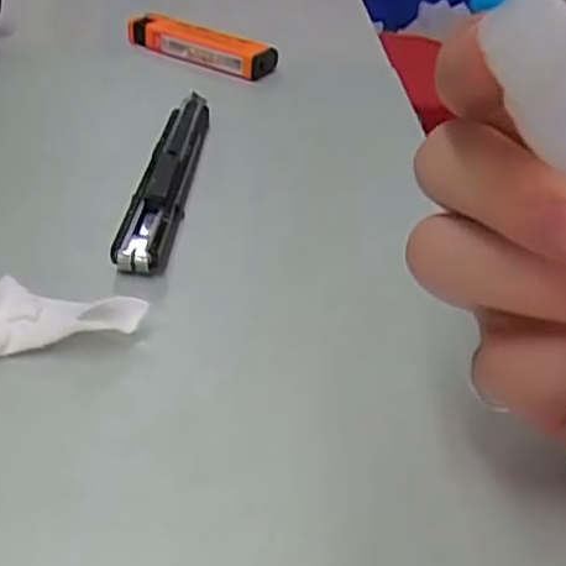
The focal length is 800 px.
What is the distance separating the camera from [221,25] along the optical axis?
2.557 feet

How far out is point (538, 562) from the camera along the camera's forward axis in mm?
181

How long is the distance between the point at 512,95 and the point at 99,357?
132 mm

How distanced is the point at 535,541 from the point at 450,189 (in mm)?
84

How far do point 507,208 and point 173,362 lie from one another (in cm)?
10.8

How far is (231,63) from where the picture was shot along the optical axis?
1.291ft

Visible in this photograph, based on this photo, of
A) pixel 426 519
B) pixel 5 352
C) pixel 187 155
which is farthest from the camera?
pixel 187 155

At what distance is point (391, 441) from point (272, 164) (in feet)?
0.50

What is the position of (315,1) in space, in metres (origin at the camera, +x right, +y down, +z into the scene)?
(0.029, -0.249, 0.723)

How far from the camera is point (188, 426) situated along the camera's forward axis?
0.20m

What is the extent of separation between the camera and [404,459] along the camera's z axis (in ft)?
0.66

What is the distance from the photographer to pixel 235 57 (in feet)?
1.28

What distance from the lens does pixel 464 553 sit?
0.597ft

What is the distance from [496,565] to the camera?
0.18 m

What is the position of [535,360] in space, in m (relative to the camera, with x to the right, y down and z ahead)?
(0.051, 0.016, 0.164)

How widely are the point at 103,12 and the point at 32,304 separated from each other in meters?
0.58

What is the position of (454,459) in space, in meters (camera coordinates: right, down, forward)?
(0.043, 0.044, 0.200)

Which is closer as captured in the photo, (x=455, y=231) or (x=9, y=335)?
(x=455, y=231)

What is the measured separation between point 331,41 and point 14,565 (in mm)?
688

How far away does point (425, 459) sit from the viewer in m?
0.20

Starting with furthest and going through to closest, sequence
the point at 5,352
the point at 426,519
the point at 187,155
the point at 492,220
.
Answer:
the point at 187,155, the point at 5,352, the point at 426,519, the point at 492,220

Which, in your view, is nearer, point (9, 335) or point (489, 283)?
point (489, 283)

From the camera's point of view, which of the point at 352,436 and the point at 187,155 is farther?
the point at 187,155
